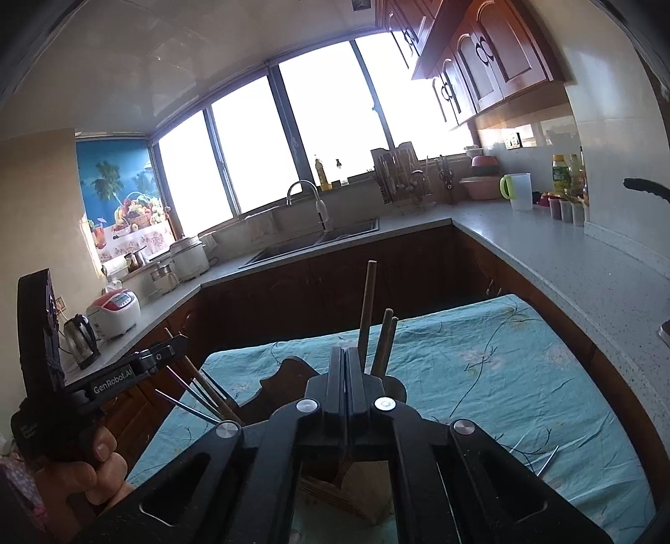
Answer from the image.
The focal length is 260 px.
viewer distance to the spot at (372, 255): 1.19 m
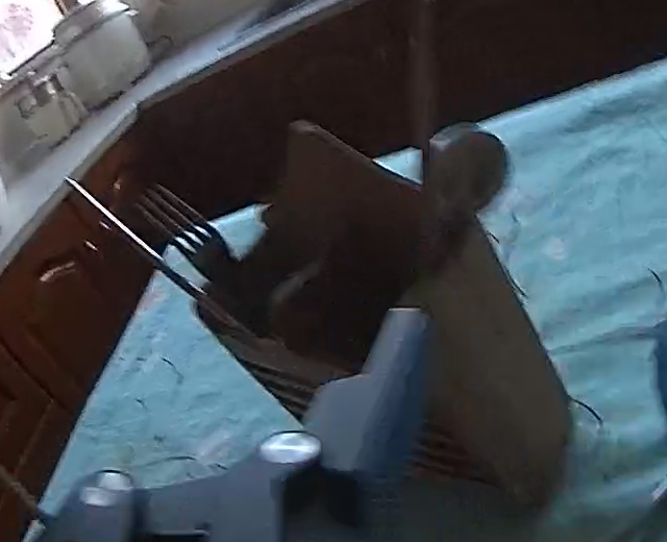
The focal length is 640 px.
viewer distance to the spot at (515, 343): 0.26 m
